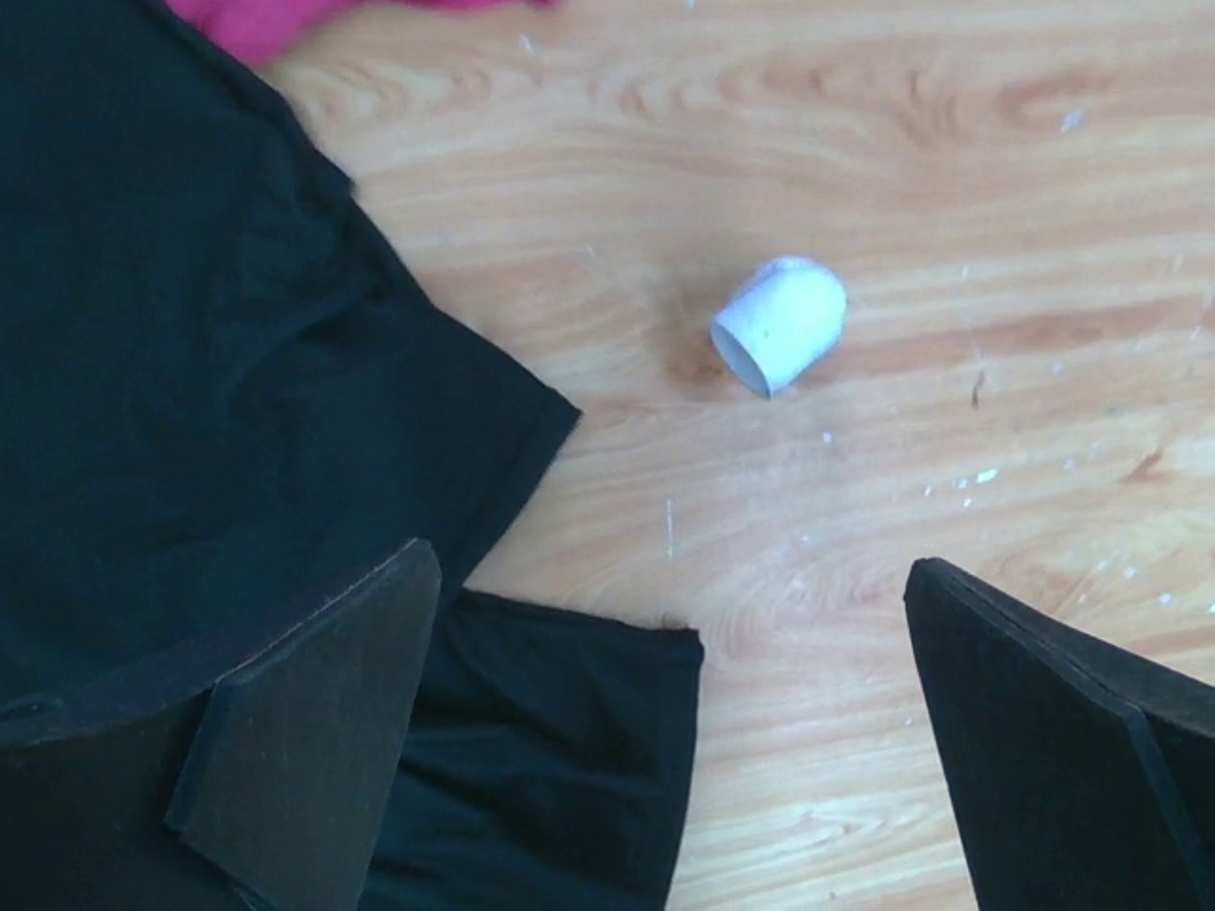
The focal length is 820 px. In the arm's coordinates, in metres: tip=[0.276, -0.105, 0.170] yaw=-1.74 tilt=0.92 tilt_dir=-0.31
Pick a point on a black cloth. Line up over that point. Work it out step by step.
Black cloth: at (137, 380)
Going straight down, the gripper lands at: (595, 526)
Error right in the picture ≈ -0.147 m
Error up in the picture ≈ 0.046 m
Picture right, in the arm's axes = (cos(yaw), sin(yaw)) = (cos(-1.74), sin(-1.74)) = (-0.168, -0.986)
Picture up, in the arm's axes = (-sin(yaw), cos(yaw)) = (0.986, -0.168)
Move = error right × picture right + error up × picture up = -0.147 × (-0.168, -0.986) + 0.046 × (0.986, -0.168) = (0.070, 0.137) m
Target = tip + move = (0.276, -0.105) + (0.070, 0.137) = (0.346, 0.032) m
Distance to move = √(0.070² + 0.137²) = 0.154 m
Lined up before moving (within 0.02 m)? 0.154 ≥ 0.02, so no
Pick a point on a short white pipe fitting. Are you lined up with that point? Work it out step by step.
Short white pipe fitting: at (781, 323)
Going straight down, the gripper lands at: (595, 526)
Error right in the picture ≈ 0.053 m
Error up in the picture ≈ 0.067 m
Picture right, in the arm's axes = (cos(yaw), sin(yaw)) = (cos(-1.74), sin(-1.74)) = (-0.168, -0.986)
Picture up, in the arm's axes = (-sin(yaw), cos(yaw)) = (0.986, -0.168)
Move = error right × picture right + error up × picture up = 0.053 × (-0.168, -0.986) + 0.067 × (0.986, -0.168) = (0.057, -0.064) m
Target = tip + move = (0.276, -0.105) + (0.057, -0.064) = (0.333, -0.169) m
Distance to move = √(0.057² + (-0.064)²) = 0.086 m
Lined up (within 0.02 m)? 0.086 ≥ 0.02, so no
